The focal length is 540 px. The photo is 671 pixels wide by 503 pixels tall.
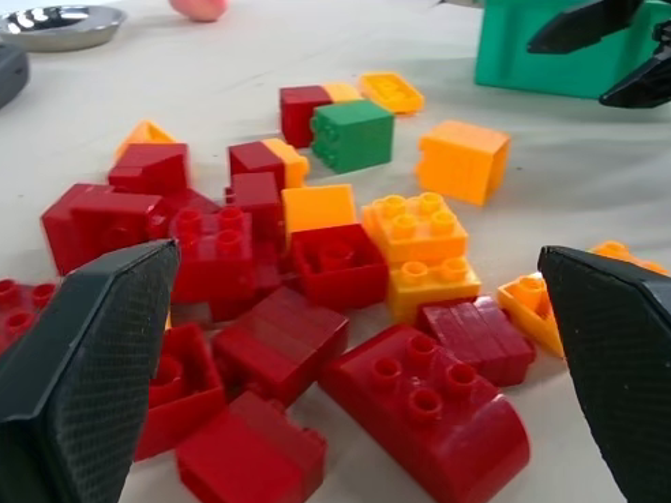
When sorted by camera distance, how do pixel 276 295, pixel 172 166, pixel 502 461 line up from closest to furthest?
1. pixel 502 461
2. pixel 276 295
3. pixel 172 166

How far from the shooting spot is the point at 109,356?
7.1cm

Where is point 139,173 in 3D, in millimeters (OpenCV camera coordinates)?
(-92, -37, 250)

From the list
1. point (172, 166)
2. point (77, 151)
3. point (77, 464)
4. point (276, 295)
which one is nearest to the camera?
point (77, 464)

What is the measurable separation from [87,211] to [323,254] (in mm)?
98

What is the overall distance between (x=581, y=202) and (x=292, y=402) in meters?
0.21

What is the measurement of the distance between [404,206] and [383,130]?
108mm

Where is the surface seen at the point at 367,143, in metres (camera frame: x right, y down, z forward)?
(0.019, -0.066, 0.327)

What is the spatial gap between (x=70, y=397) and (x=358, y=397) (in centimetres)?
11.9

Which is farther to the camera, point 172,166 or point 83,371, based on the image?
point 172,166

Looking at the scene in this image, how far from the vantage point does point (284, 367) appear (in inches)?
6.93

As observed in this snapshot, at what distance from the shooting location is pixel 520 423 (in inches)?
6.35

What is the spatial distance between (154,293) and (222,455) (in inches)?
3.15

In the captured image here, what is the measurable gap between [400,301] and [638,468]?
0.437ft

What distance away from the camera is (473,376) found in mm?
164

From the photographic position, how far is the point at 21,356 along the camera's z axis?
63 mm

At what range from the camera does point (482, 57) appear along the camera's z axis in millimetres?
460

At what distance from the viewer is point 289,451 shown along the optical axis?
15.4cm

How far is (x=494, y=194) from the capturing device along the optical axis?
0.31 metres

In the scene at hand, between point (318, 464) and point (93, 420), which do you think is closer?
point (93, 420)

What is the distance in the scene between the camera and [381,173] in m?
0.33

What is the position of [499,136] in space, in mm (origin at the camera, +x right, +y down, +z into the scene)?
(91, -64, 300)

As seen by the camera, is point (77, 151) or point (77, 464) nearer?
point (77, 464)
